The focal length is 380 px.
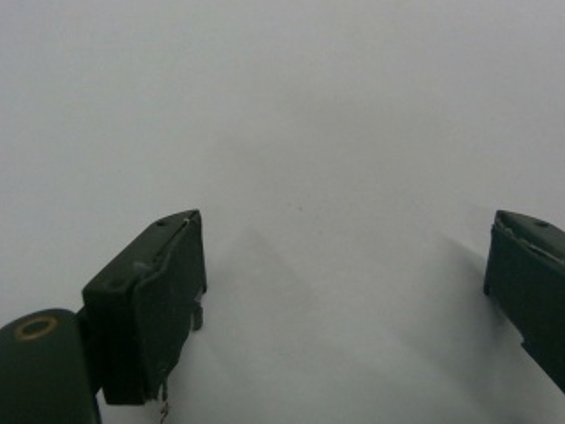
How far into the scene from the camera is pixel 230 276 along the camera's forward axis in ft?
0.41

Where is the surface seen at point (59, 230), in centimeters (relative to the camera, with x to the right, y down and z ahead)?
(-7.5, 0.6, 13.5)

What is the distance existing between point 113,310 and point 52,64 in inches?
5.41

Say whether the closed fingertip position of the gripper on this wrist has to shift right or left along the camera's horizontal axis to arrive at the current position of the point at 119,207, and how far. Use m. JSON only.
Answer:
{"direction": "left", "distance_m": 0.075}

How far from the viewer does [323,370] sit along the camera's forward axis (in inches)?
4.49

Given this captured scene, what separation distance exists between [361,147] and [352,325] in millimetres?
66

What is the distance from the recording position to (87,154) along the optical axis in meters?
0.15

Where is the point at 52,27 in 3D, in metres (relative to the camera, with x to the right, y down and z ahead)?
(-0.097, -0.078, 0.170)

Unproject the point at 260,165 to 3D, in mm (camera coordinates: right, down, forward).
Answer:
(-8, -17, 143)

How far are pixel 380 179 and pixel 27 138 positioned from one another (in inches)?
5.25

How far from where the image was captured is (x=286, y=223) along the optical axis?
0.433 ft

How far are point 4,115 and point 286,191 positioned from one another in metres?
0.12

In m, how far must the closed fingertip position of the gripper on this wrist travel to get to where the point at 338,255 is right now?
0.02

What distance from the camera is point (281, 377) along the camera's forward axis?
0.11m

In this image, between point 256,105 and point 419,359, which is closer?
point 419,359

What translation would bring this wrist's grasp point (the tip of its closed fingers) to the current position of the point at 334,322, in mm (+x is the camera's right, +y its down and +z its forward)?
(-1, 26, 8)

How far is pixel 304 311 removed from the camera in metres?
0.12

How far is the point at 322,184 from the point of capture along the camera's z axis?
0.456 feet

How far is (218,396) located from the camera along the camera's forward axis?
4.34 inches

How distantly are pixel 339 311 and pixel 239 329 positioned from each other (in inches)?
1.26

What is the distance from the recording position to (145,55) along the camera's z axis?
16.1cm

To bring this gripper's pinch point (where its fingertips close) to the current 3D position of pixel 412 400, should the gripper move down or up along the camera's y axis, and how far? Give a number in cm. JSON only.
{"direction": "down", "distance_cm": 4.7}

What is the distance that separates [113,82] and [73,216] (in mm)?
57
